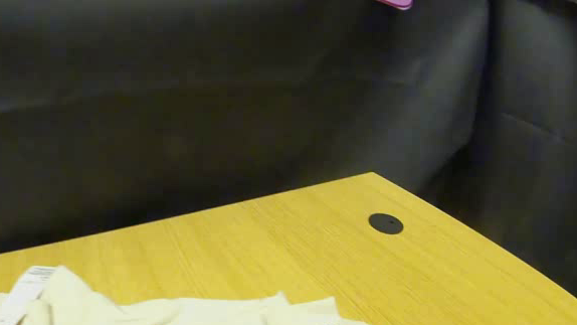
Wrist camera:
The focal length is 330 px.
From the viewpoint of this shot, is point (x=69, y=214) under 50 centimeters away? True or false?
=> True.
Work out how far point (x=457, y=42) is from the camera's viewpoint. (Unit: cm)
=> 60 centimeters.
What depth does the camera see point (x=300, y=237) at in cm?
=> 36 centimeters.
